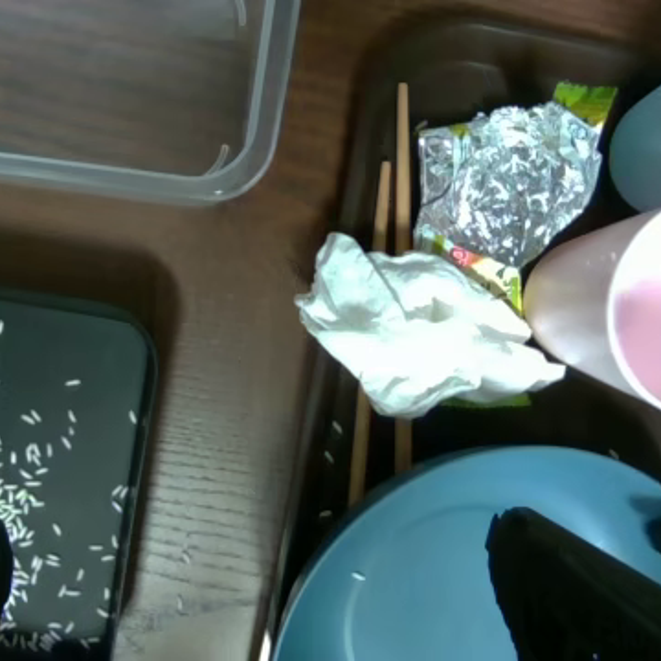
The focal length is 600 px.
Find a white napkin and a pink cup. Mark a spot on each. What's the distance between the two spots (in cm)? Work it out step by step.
White napkin: pixel (425, 336), depth ≈ 24.5 cm
Pink cup: pixel (658, 296), depth ≈ 22.9 cm
Offset in the image plane ≈ 8.8 cm
Depth offset = 24.5 − 22.9 = 1.6 cm
Total distance = √(offset in the image plane² + depth offset²) = √(8.8² + 1.6²) = 8.9 cm
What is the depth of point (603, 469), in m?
0.236
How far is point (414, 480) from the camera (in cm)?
23.0
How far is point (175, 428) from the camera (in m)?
0.282
